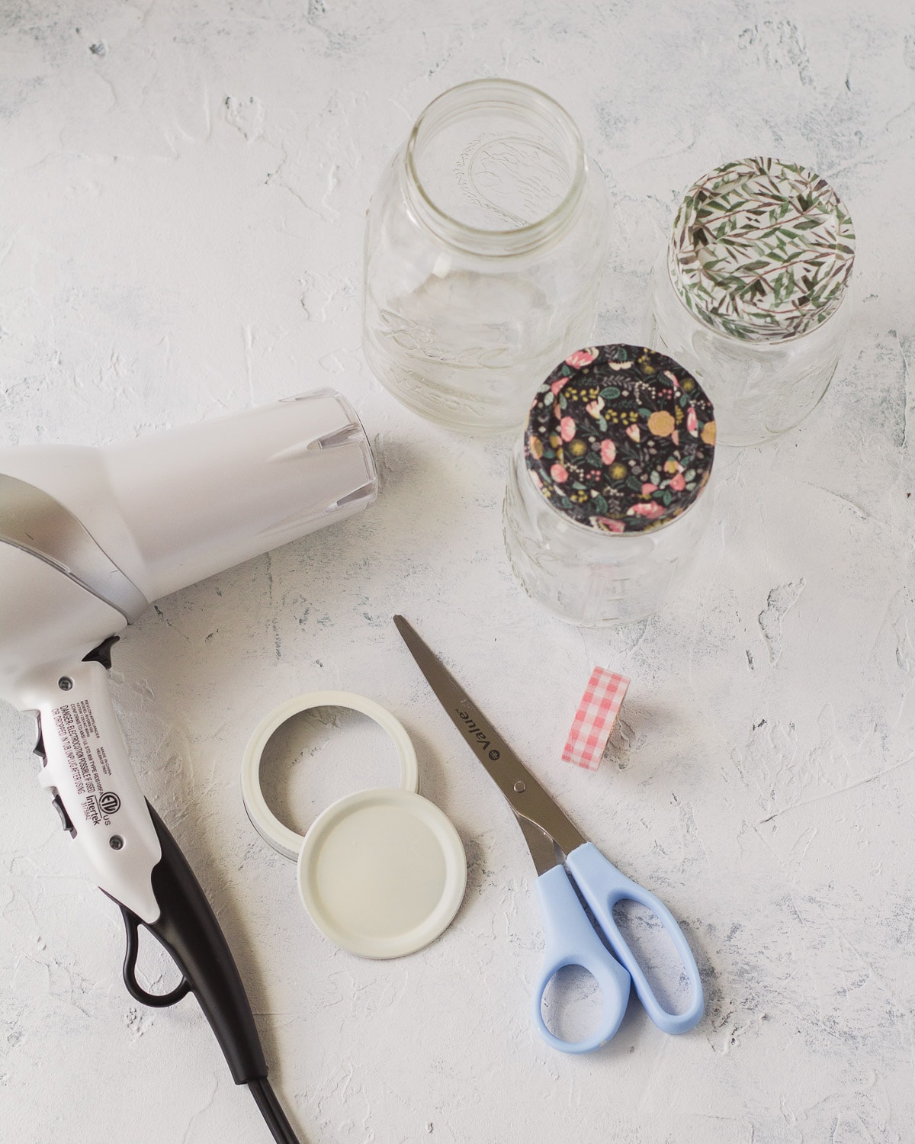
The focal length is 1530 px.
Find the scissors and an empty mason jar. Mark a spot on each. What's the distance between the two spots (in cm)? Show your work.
Scissors: at (565, 880), depth ≈ 63.1 cm
Empty mason jar: at (484, 254), depth ≈ 59.0 cm
Offset in the image plane ≈ 25.2 cm
Depth offset = 63.1 - 59.0 = 4.1 cm
Straight-line distance = √(offset in the image plane² + depth offset²) = √(25.2² + 4.1²) = 25.5 cm
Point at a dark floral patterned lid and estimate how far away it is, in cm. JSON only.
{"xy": [620, 439], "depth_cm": 56.2}
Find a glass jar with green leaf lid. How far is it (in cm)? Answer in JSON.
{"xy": [756, 293], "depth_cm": 58.5}
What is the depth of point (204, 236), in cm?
70.0
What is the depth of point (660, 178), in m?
0.708
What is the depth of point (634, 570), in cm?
63.6
